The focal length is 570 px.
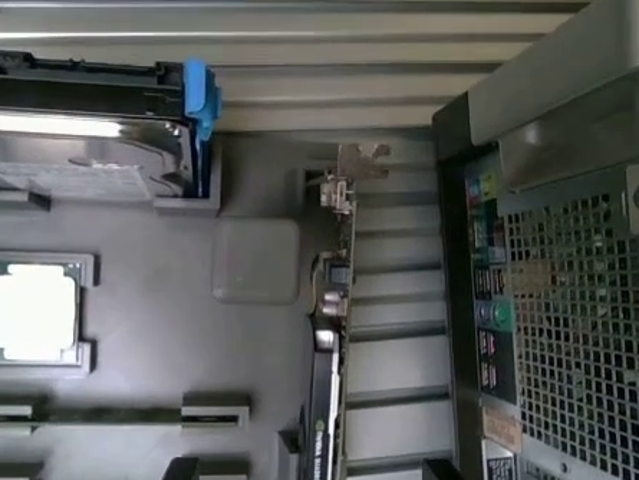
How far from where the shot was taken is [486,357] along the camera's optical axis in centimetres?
32.7

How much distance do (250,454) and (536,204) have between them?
0.199 m

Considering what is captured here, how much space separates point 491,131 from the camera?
28.5 cm

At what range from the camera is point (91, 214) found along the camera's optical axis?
301mm

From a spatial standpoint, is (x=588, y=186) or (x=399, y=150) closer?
(x=588, y=186)

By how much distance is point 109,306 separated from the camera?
299 mm

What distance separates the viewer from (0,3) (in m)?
0.312

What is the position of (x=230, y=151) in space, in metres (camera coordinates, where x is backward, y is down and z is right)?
(-0.324, -0.051, -0.051)

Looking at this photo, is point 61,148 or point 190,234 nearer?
point 61,148

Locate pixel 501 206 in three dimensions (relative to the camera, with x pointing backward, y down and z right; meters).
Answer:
(-0.305, -0.017, 0.095)

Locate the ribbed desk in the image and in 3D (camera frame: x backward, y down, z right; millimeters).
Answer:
(310, 6), at (-349, -142, -6)

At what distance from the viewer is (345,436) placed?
0.330 meters

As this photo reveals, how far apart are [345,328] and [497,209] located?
0.114 meters

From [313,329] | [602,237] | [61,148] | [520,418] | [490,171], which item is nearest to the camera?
[61,148]

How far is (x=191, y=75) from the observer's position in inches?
6.41

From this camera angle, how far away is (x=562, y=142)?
0.256 meters

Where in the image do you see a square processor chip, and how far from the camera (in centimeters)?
[33,311], 27.7 centimeters

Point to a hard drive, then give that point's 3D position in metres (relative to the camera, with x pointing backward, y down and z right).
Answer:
(40, 107), at (-0.163, -0.040, -0.084)

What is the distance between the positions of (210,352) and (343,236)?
10.9cm

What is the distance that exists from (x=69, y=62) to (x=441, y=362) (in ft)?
0.874
